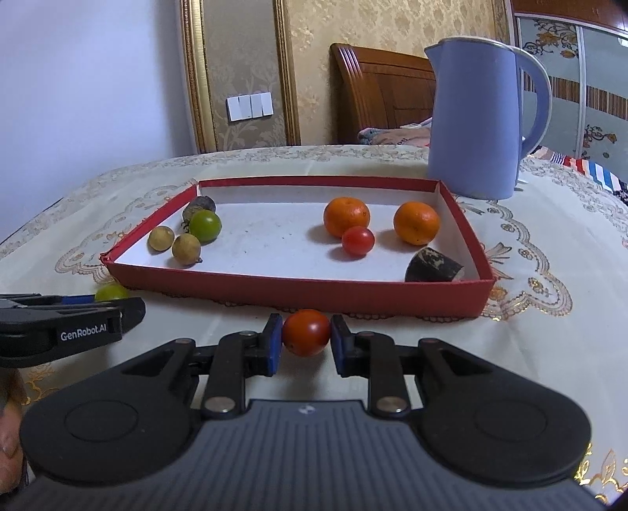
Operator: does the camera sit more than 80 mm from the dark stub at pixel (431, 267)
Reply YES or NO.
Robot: YES.
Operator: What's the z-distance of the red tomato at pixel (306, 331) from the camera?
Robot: I'd estimate 133 mm.
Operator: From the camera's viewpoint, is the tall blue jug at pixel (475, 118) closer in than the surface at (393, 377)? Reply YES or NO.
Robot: NO.
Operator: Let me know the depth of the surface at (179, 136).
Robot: It's about 971 mm away.
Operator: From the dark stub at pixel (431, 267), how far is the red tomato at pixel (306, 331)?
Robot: I'd say 103 mm.
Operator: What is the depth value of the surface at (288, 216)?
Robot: Depth: 335 mm.
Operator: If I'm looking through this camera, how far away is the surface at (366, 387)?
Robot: The depth is 149 mm.
